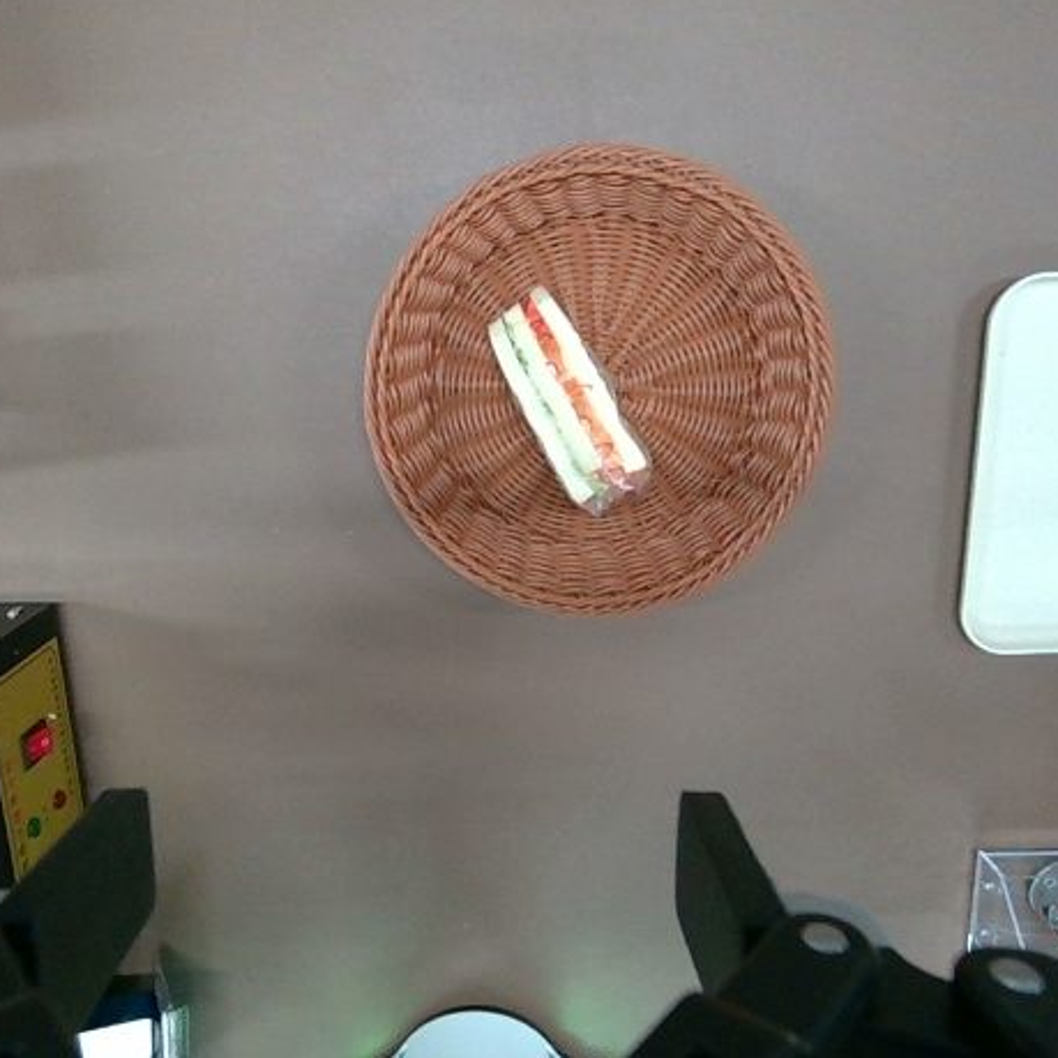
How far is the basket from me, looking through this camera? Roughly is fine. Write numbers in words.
fifty-seven centimetres
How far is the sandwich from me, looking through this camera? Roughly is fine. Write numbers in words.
fifty-three centimetres
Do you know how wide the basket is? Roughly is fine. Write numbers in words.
twenty-nine centimetres
